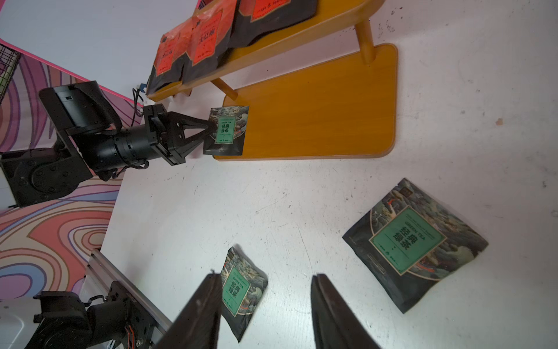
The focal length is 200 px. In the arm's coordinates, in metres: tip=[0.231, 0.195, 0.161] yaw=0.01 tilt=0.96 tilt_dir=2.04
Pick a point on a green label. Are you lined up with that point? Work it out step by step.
Green label: pixel (407, 238)
Where the gripper would land if it went straight down: (343, 268)
Error right in the image ≈ 0.064 m
Error up in the image ≈ 0.027 m
Image right, in the arm's axes = (cos(yaw), sin(yaw)) = (cos(0.01), sin(0.01)) = (1.000, 0.010)
Image up, in the arm's axes = (-sin(yaw), cos(yaw)) = (-0.010, 1.000)
Move = error right * image right + error up * image up = 0.064 * (1.000, 0.010) + 0.027 * (-0.010, 1.000) = (0.064, 0.028) m
New position = tip + move = (0.231, 0.195) + (0.064, 0.028) = (0.295, 0.223) m
Length of the move = sqrt(0.064^2 + 0.028^2) = 0.070 m
Lined up (within 0.02 m)? 0.070 >= 0.02, so no
